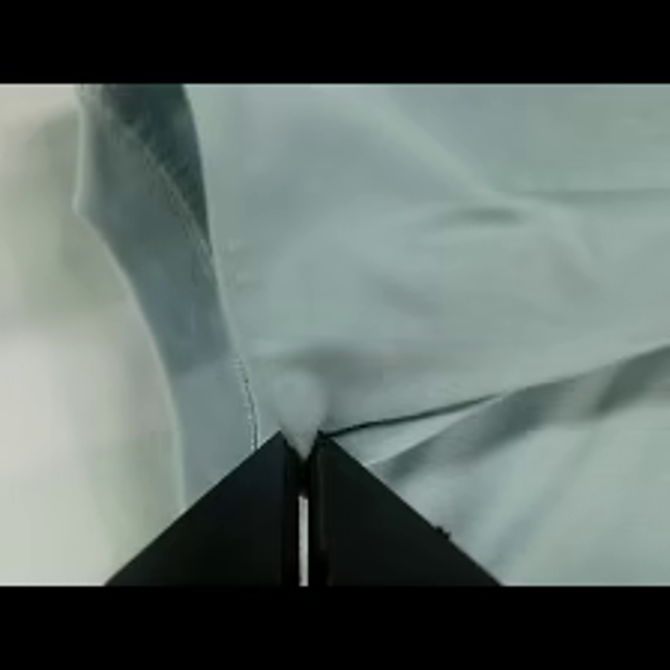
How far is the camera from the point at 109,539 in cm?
20.2

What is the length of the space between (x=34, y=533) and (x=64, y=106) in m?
0.114

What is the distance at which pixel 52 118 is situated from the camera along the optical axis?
0.179 metres

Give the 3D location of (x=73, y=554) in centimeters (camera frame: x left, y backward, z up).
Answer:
(6.7, -20.1, -5.8)

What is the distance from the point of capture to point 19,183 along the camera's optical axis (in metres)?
0.181

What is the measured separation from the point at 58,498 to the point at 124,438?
0.025m

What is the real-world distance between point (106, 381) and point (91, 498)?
0.034 meters

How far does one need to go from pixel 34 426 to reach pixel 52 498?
0.021 meters

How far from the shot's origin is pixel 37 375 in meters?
0.190

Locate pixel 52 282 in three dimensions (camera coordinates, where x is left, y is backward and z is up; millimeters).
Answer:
(68, -187, 17)

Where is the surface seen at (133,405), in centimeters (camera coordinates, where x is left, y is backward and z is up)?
(4.9, -19.5, -1.6)

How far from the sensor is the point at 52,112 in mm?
178

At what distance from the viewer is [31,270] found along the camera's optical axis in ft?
0.608

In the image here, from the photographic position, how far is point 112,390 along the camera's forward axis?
0.636 feet

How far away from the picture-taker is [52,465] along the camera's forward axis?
19.5 cm

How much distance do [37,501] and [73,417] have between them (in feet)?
0.085

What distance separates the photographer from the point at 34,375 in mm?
190
